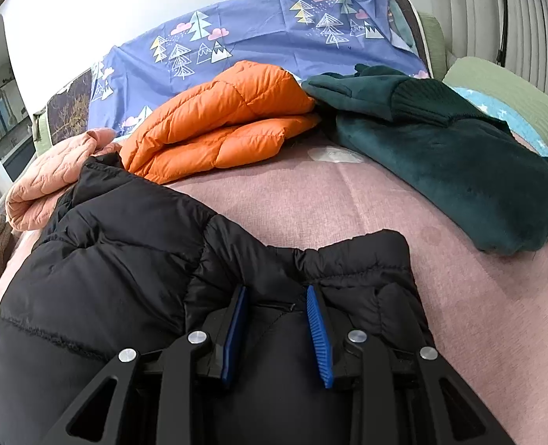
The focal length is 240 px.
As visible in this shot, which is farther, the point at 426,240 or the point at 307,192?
the point at 307,192

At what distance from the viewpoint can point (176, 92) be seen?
2.498 feet

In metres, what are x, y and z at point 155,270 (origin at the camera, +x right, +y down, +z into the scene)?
(-0.050, 0.020, 0.090)

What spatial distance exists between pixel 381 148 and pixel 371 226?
95mm

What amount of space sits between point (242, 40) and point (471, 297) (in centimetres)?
95.4

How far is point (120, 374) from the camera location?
0.05 m

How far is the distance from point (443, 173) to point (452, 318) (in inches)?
4.01

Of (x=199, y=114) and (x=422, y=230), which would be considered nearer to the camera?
(x=422, y=230)

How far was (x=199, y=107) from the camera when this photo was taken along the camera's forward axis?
0.21 m

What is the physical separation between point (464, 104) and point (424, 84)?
48mm

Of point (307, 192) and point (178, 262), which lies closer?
point (178, 262)

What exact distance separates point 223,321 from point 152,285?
0.03 metres

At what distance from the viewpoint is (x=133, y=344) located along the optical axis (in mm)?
72

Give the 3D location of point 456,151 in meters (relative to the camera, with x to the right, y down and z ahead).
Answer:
(0.135, -0.055, 0.135)

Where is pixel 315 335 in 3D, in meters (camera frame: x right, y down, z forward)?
(0.015, 0.042, 0.080)

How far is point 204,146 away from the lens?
0.731 feet

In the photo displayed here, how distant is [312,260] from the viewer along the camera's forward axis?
0.11 meters

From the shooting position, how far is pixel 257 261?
107 mm

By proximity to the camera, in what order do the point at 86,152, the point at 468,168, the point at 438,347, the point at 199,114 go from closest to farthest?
the point at 438,347, the point at 468,168, the point at 199,114, the point at 86,152

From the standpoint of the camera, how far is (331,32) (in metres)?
0.64

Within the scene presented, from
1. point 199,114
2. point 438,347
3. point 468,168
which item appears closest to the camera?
point 438,347

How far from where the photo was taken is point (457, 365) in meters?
0.07
